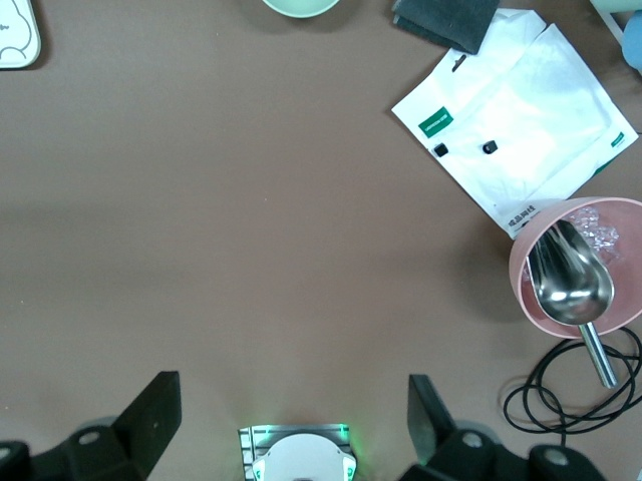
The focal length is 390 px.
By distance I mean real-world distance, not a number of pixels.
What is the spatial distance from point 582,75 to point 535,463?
0.55 metres

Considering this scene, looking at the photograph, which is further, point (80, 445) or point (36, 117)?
point (36, 117)

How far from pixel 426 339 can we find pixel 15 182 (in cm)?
63.9

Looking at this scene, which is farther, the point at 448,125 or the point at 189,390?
the point at 189,390

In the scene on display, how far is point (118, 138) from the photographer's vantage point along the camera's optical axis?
1.661ft

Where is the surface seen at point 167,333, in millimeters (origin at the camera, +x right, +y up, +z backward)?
(-246, -143, -608)

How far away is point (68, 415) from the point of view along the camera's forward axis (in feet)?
2.16

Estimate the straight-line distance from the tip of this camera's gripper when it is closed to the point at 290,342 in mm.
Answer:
468

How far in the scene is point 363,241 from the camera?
22.21 inches

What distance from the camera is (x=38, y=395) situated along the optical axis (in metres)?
0.64

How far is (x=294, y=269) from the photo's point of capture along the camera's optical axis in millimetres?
577

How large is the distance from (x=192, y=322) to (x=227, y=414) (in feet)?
0.62

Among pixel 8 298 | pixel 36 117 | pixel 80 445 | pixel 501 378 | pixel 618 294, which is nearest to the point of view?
pixel 80 445

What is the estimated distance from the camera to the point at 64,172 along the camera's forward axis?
20.44 inches

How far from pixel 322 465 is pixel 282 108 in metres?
0.57

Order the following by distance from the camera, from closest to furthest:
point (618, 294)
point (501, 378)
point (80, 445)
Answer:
point (80, 445)
point (618, 294)
point (501, 378)

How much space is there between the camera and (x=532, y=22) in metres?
0.47

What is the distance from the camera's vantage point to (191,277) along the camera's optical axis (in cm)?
57.7

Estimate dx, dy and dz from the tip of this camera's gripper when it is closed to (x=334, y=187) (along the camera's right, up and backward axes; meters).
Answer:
(0.026, 0.135, -0.373)

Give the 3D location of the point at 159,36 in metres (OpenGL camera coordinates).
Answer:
(-0.198, 0.250, -0.467)

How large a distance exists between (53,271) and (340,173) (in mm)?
445

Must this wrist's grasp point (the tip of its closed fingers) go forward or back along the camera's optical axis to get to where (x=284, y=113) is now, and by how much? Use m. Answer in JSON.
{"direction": "forward", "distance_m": 0.337}

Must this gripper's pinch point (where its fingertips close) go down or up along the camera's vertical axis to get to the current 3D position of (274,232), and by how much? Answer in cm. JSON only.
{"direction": "up", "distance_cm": 7.3}

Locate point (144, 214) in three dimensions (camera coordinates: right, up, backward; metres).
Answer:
(-0.250, 0.038, -0.542)

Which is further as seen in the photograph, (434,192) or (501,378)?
(501,378)

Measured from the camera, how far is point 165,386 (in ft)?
0.45

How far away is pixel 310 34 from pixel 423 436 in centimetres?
47.1
